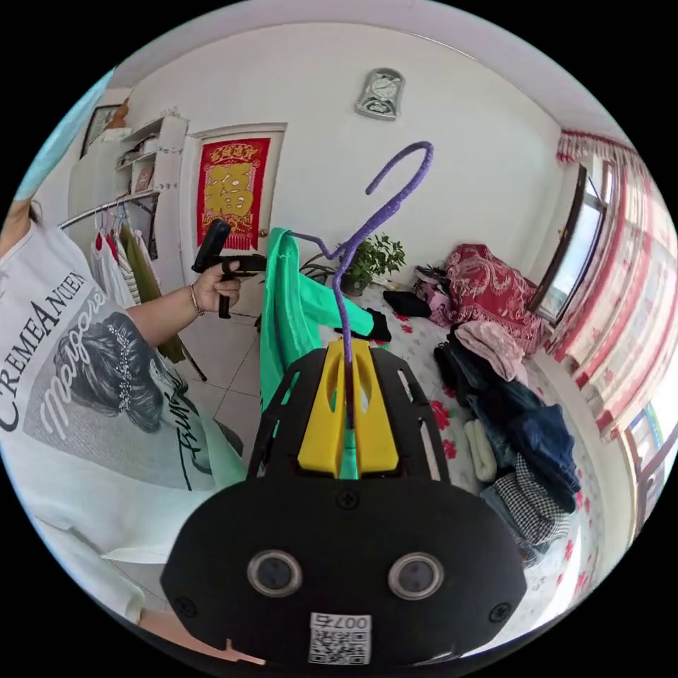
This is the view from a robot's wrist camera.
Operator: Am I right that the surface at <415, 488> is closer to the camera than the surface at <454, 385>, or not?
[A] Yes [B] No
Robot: A
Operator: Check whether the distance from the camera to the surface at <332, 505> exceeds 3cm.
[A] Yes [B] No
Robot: A
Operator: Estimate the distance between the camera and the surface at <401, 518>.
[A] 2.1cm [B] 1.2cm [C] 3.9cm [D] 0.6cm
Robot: C
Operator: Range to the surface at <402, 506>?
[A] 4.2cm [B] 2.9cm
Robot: A
